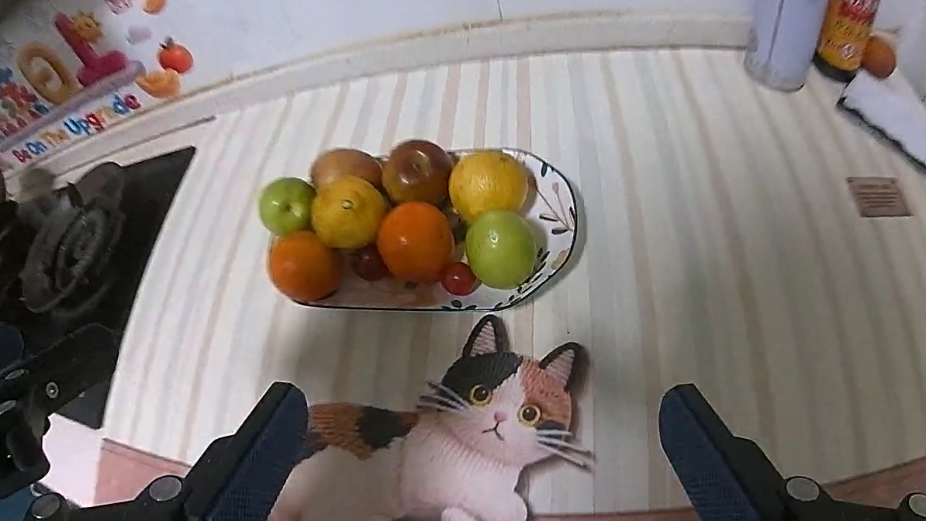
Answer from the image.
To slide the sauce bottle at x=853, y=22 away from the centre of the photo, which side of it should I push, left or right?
left

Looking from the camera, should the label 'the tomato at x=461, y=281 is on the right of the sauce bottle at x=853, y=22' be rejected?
yes

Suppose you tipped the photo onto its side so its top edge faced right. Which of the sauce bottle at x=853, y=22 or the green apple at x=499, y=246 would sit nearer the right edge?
the sauce bottle

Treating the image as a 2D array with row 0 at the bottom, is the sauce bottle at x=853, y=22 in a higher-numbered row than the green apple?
yes

